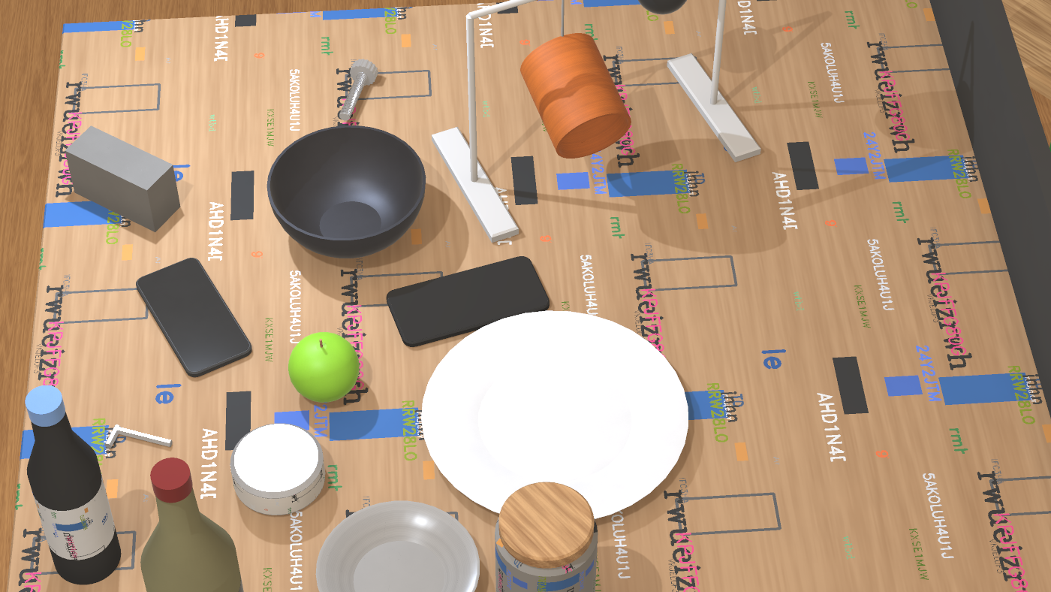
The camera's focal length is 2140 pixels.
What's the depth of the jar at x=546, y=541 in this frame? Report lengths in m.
The depth is 1.77 m.
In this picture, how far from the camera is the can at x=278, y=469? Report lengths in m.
I'd estimate 1.95 m.
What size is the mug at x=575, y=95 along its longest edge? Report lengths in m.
0.13 m end to end.
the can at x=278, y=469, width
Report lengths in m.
0.08 m
